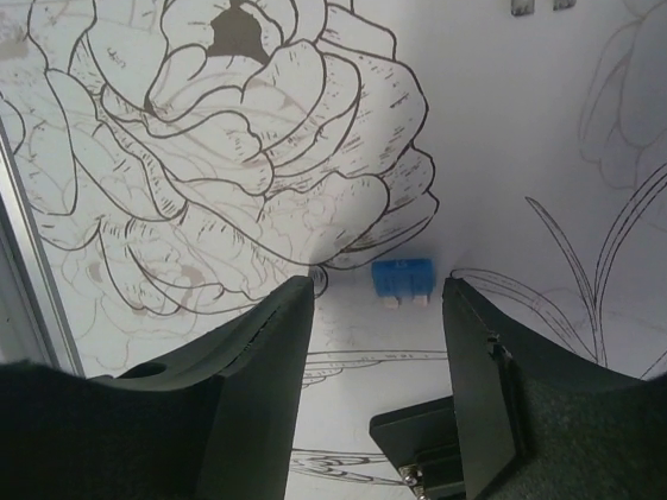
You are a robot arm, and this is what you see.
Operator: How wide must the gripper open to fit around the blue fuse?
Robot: About 2.0 cm across.
